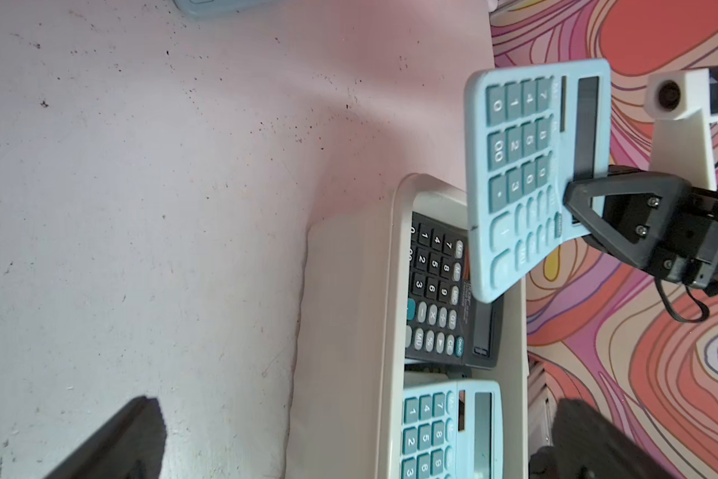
Which way in the frame, right or left, does the black calculator at (451, 324) need to be nudged to align with the gripper? Answer in JSON.
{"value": "left"}
As seen in the picture, which way should the gripper move horizontally to close the gap between itself and the light blue calculator at (451, 413)? Answer in JSON.
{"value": "right"}
gripper goes 100 millimetres forward, fingertips past the black calculator at (451, 324)? Answer in JSON.
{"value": false}
Toward the light blue calculator at (451, 413) in the image: is the black calculator at (451, 324) moved up or down? Answer in JSON.
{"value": "down"}
